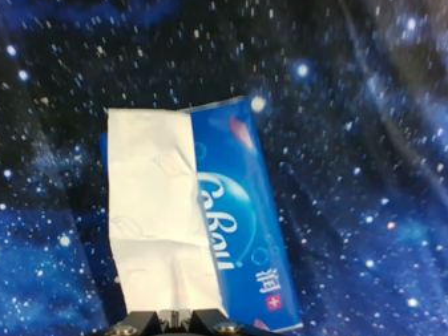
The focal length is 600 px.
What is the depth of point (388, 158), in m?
0.40
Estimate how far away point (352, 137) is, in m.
0.40
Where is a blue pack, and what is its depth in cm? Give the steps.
Location: (251, 263)
Endpoints: (208, 226), (275, 211)
Apparent size = √((275 - 208)² + (226 - 211)²) = 69 px
Physical size ≈ 4.2 cm
Distance = focal length × physical size / apparent size = 600 × 4.2 / 69 = 36.5 cm
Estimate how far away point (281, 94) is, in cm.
40.2
